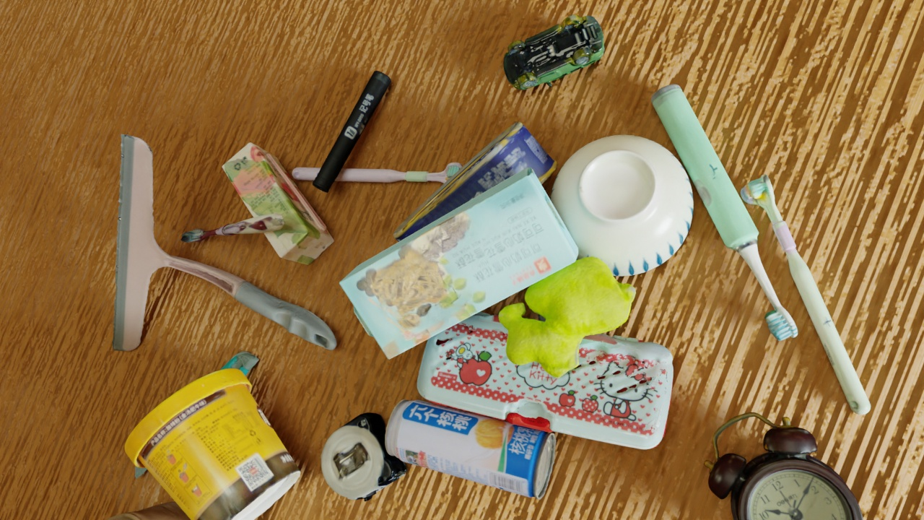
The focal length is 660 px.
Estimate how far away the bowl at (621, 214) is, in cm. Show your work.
Edge pixels: (550, 198), (693, 198)
Physical size across the view ≈ 11.5 cm
Size in the image = 693 − 550 = 143 px
Depth = focal length × physical size / size in the image = 660 × 11.5 / 143 = 53.1 cm
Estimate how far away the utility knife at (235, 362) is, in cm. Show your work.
Edge pixels: (134, 467), (253, 354)
Physical size across the view ≈ 16.7 cm
Size in the image = √((253 − 134)² + (467 − 354)²) = 164 px
Depth = focal length × physical size / size in the image = 660 × 16.7 / 164 = 67.2 cm
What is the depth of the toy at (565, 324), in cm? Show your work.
Edge pixels: (511, 362), (611, 271)
Physical size across the view ≈ 10.3 cm
Size in the image = √((611 − 511)² + (362 − 271)²) = 135 px
Depth = focal length × physical size / size in the image = 660 × 10.3 / 135 = 50.4 cm
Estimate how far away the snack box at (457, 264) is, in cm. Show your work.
Edge pixels: (358, 320), (556, 210)
Physical size across the view ≈ 17.7 cm
Size in the image = √((556 − 358)² + (320 − 210)²) = 227 px
Depth = focal length × physical size / size in the image = 660 × 17.7 / 227 = 51.5 cm
